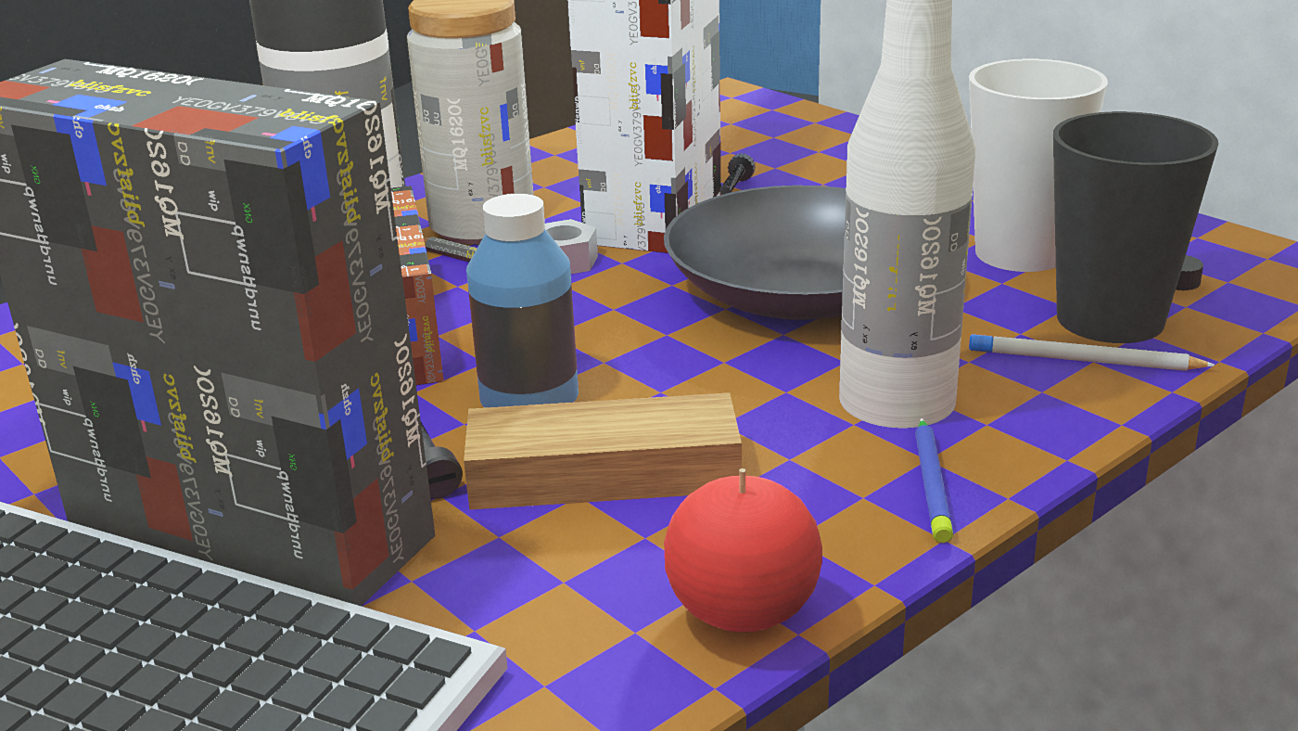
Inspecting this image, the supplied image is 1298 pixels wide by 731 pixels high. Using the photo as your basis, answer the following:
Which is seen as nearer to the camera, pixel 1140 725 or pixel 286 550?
pixel 286 550

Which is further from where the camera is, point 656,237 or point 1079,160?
point 656,237

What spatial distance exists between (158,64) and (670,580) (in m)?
3.316

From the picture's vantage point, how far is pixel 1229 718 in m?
1.236

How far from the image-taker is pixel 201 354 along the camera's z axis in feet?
1.884

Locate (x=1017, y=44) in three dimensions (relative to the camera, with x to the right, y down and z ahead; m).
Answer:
(0.300, -0.261, 1.165)

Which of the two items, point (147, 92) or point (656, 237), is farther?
point (656, 237)

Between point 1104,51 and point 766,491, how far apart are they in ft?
2.246

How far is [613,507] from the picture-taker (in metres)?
0.666

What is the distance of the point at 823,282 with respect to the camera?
86.3 cm

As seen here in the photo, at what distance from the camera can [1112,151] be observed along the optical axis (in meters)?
0.807

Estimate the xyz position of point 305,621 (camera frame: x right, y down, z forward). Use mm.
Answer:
(-137, 102, 572)

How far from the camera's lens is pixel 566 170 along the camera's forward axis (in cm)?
105.8

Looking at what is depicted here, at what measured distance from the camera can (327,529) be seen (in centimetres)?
58.7

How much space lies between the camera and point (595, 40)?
86.6cm

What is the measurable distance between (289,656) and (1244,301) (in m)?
0.577

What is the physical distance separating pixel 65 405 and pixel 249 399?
113 millimetres

